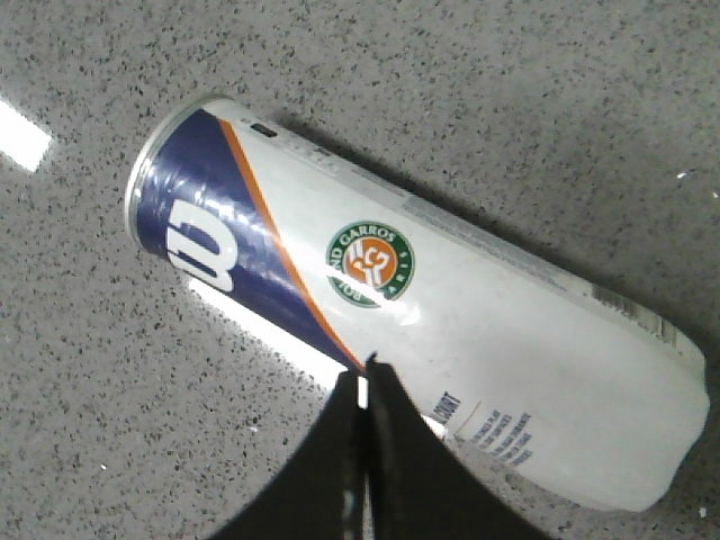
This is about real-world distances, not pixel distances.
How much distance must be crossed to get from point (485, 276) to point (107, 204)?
7.91 inches

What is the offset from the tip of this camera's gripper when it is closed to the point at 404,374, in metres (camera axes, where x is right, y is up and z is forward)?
(0.013, -0.008, 0.073)

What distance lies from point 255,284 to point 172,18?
170 millimetres

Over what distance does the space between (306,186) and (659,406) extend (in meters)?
0.135

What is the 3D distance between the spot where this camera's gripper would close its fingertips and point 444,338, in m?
0.071

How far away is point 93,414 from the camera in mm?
280

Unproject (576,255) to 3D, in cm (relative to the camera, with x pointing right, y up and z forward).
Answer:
(9.7, 0.1, 24.6)

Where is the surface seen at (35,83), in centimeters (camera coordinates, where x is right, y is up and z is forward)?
(-17.1, 9.2, 29.8)

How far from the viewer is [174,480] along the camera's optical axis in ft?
0.890

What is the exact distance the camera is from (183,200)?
0.647ft

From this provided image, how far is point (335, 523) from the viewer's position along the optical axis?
64mm

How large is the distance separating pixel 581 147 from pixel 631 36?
5.4cm

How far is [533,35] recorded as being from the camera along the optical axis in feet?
0.843

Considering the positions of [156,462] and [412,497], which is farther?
[156,462]

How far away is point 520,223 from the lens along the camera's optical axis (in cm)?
25.1

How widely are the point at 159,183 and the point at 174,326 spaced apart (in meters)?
0.100

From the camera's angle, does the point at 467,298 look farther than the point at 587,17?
No

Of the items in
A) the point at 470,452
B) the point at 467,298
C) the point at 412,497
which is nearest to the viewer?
the point at 412,497

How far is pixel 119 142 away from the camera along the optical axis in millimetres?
288

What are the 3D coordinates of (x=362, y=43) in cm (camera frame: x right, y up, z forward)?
(0.3, 10.4, 27.0)

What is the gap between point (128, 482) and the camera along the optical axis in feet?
0.903

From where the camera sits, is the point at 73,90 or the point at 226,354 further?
the point at 73,90

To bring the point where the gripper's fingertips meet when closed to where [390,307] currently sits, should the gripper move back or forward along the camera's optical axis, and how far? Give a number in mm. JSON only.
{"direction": "forward", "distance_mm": 69}

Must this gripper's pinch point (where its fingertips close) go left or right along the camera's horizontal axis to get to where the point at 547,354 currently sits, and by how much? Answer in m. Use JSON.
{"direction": "right", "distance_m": 0.058}

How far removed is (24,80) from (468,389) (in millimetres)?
281

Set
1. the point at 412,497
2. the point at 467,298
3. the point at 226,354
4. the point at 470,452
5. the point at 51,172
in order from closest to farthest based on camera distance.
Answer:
the point at 412,497, the point at 467,298, the point at 470,452, the point at 226,354, the point at 51,172

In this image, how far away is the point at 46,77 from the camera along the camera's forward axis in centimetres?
29.7
